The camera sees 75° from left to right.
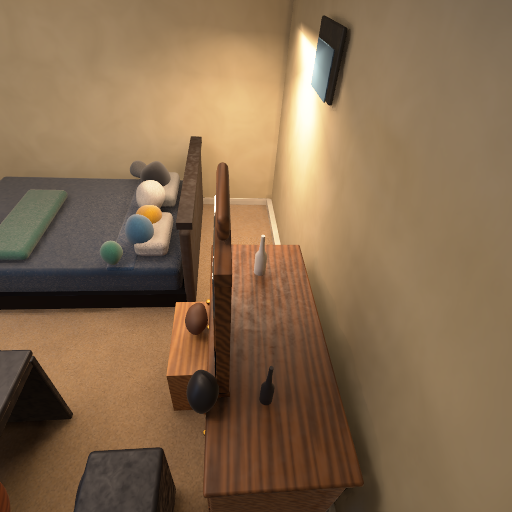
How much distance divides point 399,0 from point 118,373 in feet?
8.402

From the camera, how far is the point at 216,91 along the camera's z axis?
3.236 metres

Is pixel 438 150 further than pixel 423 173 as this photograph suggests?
No

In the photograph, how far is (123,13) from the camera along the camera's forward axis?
2.782m

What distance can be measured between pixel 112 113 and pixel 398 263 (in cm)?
321.1

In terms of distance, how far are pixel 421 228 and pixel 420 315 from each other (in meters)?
0.265

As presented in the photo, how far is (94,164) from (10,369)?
104.37 inches

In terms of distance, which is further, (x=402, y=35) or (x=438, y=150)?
(x=402, y=35)

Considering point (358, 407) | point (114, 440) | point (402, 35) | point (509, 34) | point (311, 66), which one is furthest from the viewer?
point (311, 66)

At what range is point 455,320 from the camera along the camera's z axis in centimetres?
86.7

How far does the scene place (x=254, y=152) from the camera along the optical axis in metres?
3.679

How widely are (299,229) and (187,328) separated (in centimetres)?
115.5

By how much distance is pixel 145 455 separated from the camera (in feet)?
4.738

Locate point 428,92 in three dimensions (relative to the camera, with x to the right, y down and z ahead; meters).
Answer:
(0.506, -0.479, 0.979)

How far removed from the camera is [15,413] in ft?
6.579

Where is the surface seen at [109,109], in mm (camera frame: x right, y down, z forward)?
(-1435, -1435, 3270)

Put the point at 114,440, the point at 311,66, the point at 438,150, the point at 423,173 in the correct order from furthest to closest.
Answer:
the point at 311,66 → the point at 114,440 → the point at 423,173 → the point at 438,150

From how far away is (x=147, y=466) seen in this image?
1414mm

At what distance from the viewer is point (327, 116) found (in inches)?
75.38

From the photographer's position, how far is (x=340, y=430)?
1335mm

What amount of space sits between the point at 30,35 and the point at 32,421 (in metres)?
3.044

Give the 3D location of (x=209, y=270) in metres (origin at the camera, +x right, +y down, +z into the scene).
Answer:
(-0.447, 0.139, 3.207)

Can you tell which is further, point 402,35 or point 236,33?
point 236,33
